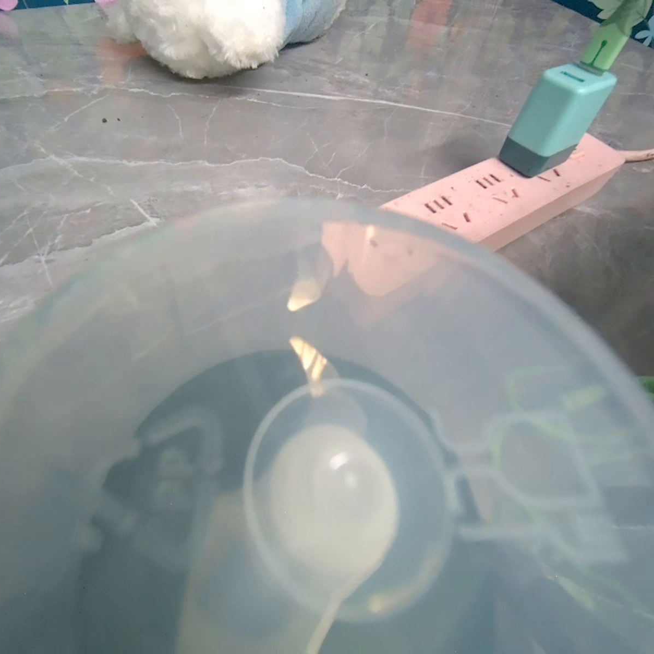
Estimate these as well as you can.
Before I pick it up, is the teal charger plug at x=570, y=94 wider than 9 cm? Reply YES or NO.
NO
